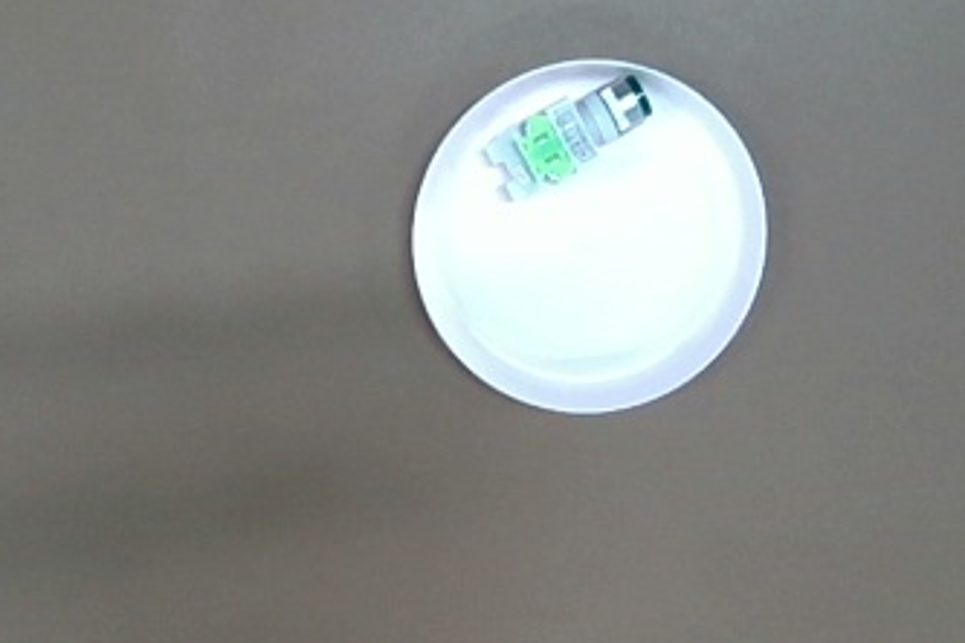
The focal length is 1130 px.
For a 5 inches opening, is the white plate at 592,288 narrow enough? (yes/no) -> No.
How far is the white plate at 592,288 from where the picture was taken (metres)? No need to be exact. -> 0.60 metres.
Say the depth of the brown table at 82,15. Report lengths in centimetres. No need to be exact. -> 58 centimetres.
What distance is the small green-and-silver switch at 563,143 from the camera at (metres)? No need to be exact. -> 0.56 metres.
